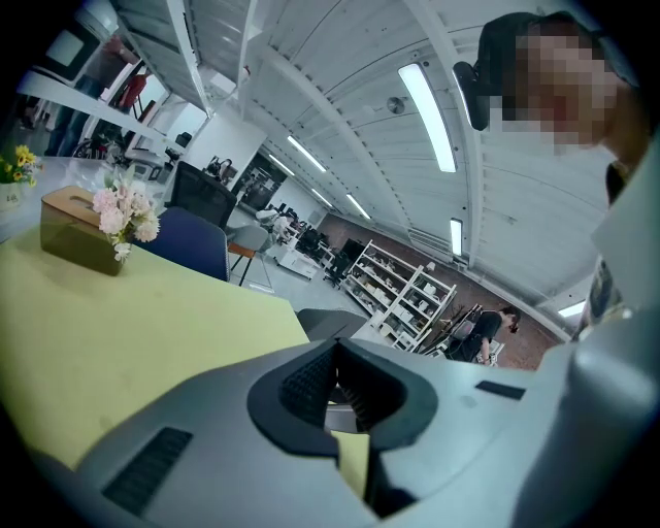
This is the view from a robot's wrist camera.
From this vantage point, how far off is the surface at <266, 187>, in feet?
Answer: 14.5 feet or so.
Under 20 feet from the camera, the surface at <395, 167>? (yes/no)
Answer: yes
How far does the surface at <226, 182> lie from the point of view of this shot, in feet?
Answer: Around 12.4 feet.
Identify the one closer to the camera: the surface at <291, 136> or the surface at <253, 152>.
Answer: The surface at <291, 136> is closer.
